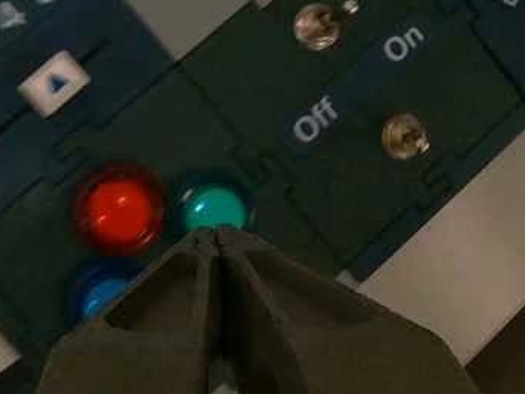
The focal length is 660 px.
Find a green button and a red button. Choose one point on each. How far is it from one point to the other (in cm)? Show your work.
Green button: pixel (212, 203), depth ≈ 23.2 cm
Red button: pixel (122, 209), depth ≈ 22.6 cm
Offset in the image plane ≈ 3.1 cm
Depth offset = 23.2 - 22.6 = 0.6 cm
Total distance = √(offset in the image plane² + depth offset²) = √(3.1² + 0.6²) = 3.2 cm
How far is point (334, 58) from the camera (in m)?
0.250
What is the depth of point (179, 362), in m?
0.077
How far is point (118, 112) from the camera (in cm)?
23.7
